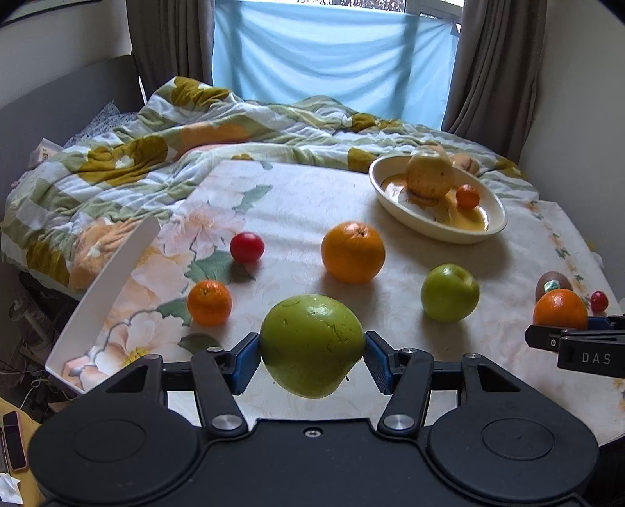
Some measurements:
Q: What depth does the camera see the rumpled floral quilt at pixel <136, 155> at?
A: It's about 75.2 centimeters away.
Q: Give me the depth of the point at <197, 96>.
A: I'd say 85.6 centimeters.
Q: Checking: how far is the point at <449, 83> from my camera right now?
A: It's roughly 115.2 centimeters from the lens.
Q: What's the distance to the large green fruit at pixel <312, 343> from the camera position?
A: Maybe 11.6 centimeters.
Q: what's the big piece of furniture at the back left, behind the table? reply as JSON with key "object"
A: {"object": "bed"}
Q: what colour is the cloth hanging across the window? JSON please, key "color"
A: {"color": "light blue"}
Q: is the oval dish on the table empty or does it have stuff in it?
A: It has some round produce in it.
